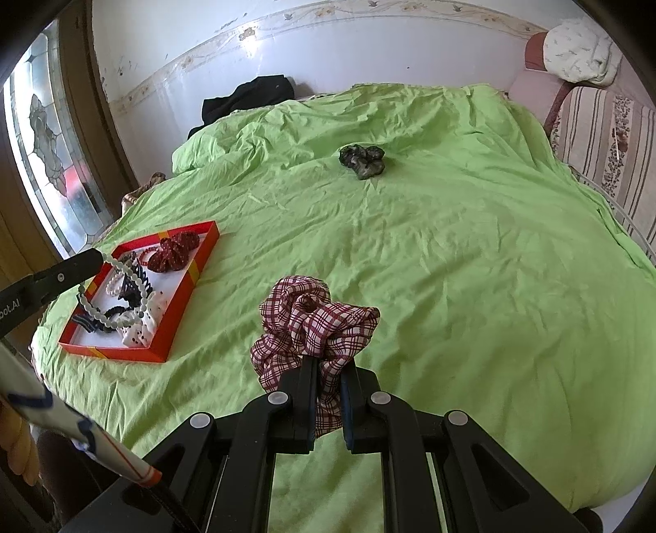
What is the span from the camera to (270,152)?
0.591 meters

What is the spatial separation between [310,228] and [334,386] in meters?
0.302

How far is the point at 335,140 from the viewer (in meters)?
0.543

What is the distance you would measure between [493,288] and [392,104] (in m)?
0.516

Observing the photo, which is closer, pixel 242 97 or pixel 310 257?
pixel 310 257

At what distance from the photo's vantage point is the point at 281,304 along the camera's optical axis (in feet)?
0.418

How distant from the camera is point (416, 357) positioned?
197 mm

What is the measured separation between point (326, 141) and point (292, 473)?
631 millimetres

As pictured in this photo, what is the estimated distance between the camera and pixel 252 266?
13.01 inches

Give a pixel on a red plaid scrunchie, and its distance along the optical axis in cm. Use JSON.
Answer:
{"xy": [312, 320], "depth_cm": 10.6}

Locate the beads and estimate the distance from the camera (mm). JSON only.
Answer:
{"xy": [123, 295], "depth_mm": 256}

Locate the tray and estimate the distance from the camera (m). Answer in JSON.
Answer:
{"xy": [181, 304], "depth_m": 0.282}

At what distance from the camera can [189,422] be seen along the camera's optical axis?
6.2 cm

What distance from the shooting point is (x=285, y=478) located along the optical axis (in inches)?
5.52

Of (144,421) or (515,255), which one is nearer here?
(144,421)

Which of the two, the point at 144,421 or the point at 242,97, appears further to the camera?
the point at 242,97

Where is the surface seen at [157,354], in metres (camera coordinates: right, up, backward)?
(-0.181, -0.078, -0.223)

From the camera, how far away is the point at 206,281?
0.326 meters

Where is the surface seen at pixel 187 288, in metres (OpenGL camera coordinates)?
(-0.182, -0.007, -0.302)

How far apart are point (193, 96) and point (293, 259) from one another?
102.7 centimetres

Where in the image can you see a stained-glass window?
[49, 156]
